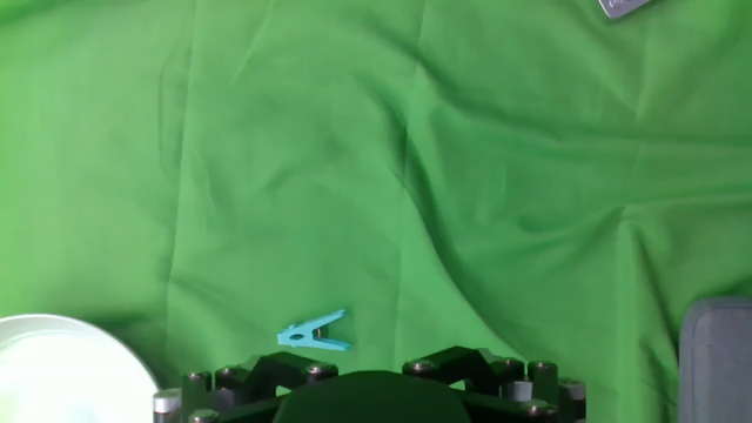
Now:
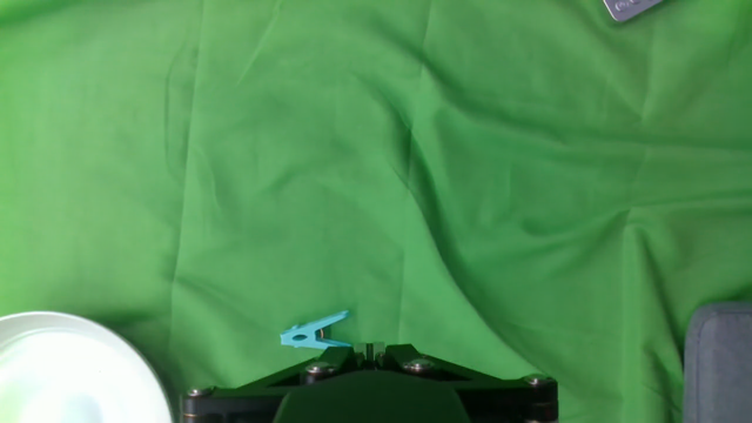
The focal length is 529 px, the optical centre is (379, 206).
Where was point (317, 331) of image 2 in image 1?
[314, 331]
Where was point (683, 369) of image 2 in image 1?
[678, 364]
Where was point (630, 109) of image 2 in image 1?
[624, 106]
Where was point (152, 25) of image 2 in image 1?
[144, 24]
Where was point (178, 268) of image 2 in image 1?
[173, 269]
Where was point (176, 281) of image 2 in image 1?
[172, 282]
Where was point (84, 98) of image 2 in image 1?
[76, 99]
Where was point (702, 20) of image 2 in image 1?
[695, 17]
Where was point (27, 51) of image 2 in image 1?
[19, 51]
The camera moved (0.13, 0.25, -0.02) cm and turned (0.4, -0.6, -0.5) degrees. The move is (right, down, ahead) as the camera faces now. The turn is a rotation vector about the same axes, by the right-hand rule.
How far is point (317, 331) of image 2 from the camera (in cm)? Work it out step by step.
In image 1: (314, 331)
Lens distortion: small
Corrected for the turn = (314, 331) rotated by (-0.4, 0.6, 0.5) degrees = (318, 334)
Disparity in y = 334 - 331 = 3 px, too small to triangulate
Estimated depth ≈ 41.9 cm
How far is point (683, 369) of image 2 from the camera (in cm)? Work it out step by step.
In image 1: (678, 364)
Lens distortion: small
Corrected for the turn = (678, 364) rotated by (-0.4, 0.6, 0.5) degrees = (685, 372)
Disparity in y = 372 - 369 = 3 px, too small to triangulate
Estimated depth ≈ 42.4 cm
